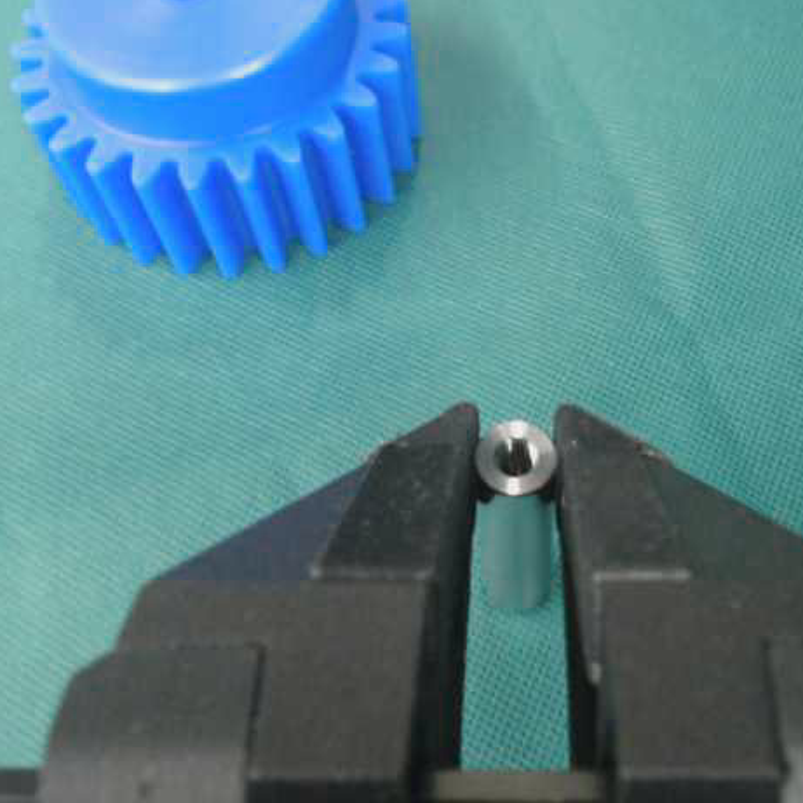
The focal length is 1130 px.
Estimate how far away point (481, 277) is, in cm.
23.1
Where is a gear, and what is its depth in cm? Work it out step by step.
Pixel: (222, 114)
Endpoints: (26, 121), (418, 121)
Size in pixels = 418 − 26 = 392 px
Physical size ≈ 7.7 cm
Depth = focal length × physical size / size in pixels = 1130 × 7.7 / 392 = 22.2 cm
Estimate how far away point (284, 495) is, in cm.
20.8
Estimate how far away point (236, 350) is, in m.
0.224
